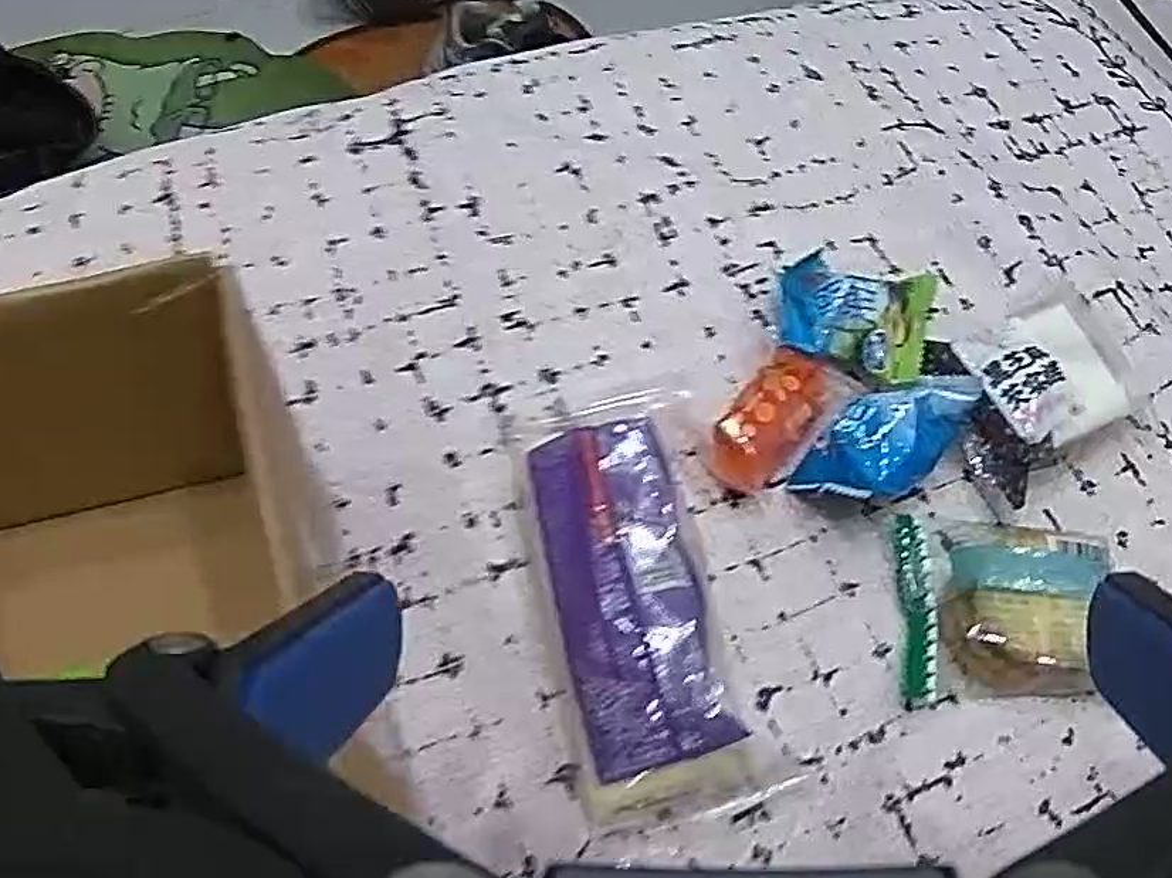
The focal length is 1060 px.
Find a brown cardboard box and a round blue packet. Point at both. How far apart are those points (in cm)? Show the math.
Brown cardboard box: at (54, 474), depth ≈ 26.7 cm
Round blue packet: at (890, 436), depth ≈ 32.4 cm
Gap across the image ≈ 25.3 cm
Depth gap = 32.4 - 26.7 = 5.7 cm
Total distance = √(gap across the image² + depth gap²) = √(25.3² + 5.7²) = 25.9 cm
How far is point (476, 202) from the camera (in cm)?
39.6
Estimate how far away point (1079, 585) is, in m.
0.30
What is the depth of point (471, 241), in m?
0.39
